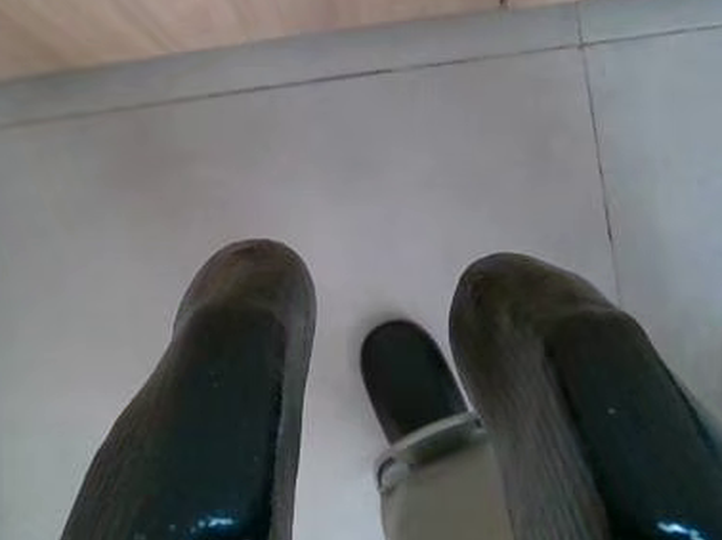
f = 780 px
- I'd like the distance from the camera to the grey floor at <276, 159>. [cm] No need to be exact. Return JSON.
- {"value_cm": 66}
- I'd like the distance from the camera to the surface at <186, 12>. [cm] No need to be exact. Return JSON.
- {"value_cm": 53}
- I'd like the distance from the camera to the surface at <325, 124>. [cm] No need to be exact. Return JSON.
- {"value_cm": 65}
- I'd like the distance from the camera to the surface at <501, 69>. [cm] No need to be exact. Return JSON.
- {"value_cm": 65}
- I'd like the distance from the camera to the surface at <382, 287>. [cm] No need to be exact. Return JSON.
- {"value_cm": 65}
- I'd like the distance from the camera to the surface at <629, 399>. [cm] No need to be exact. Return JSON.
- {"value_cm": 7}
